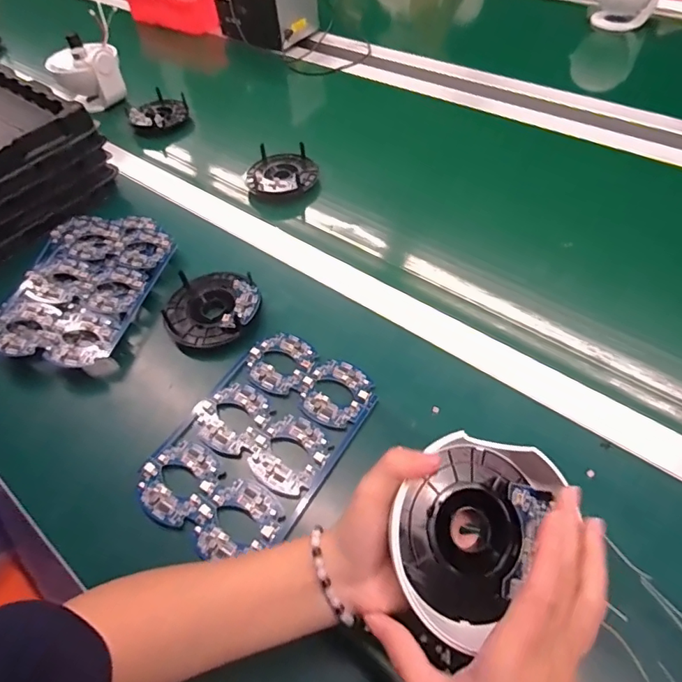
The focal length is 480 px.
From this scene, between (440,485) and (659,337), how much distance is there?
0.80 metres

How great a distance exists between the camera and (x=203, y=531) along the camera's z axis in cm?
38.1

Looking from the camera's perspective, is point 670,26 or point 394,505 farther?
point 670,26

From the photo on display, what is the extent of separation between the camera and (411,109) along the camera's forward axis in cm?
100.8

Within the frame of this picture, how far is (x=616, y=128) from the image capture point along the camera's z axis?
2.799 ft

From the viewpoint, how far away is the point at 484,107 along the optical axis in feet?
3.01

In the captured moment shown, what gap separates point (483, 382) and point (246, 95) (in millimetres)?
957

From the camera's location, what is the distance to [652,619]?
338mm

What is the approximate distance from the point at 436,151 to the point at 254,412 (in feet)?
2.73

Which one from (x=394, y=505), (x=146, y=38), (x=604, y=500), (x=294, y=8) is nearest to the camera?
(x=394, y=505)

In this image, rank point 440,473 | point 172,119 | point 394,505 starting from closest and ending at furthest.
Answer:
point 394,505
point 440,473
point 172,119

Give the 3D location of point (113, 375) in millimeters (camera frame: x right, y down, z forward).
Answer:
(-239, 35, 503)

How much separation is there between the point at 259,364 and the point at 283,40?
755 mm

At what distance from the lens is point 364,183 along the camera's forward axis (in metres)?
1.14

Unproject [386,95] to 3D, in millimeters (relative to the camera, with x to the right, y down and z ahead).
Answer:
(97, -526, 1000)

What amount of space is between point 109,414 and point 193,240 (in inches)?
9.19

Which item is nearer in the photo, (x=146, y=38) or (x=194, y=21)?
(x=194, y=21)

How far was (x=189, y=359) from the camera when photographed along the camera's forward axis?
0.48 m

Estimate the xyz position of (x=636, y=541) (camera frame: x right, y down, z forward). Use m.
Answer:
(0.219, 0.147, 0.368)

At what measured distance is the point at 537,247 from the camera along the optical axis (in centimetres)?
103.2

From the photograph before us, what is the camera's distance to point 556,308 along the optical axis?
3.419 feet

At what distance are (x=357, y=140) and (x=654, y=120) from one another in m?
0.57

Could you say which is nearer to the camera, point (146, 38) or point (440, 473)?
point (440, 473)
